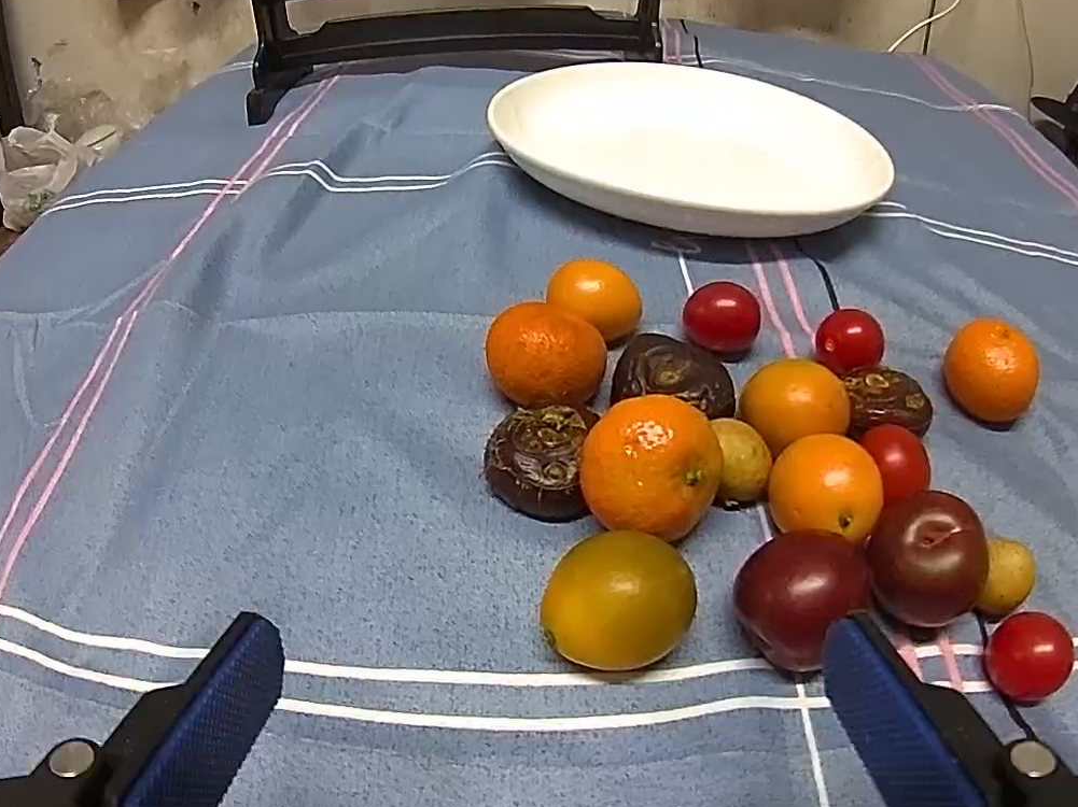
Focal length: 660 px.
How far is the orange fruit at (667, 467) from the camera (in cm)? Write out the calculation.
True size ≈ 4.1 cm
Edge pixels: (581, 451), (720, 477)
Size in pixels = √((720 − 581)² + (477 − 451)²) = 141 px
Distance = focal length × true size / size in pixels = 660 × 4.1 / 141 = 19.2 cm
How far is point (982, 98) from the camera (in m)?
0.575
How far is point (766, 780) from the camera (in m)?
0.150
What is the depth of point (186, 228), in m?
0.338
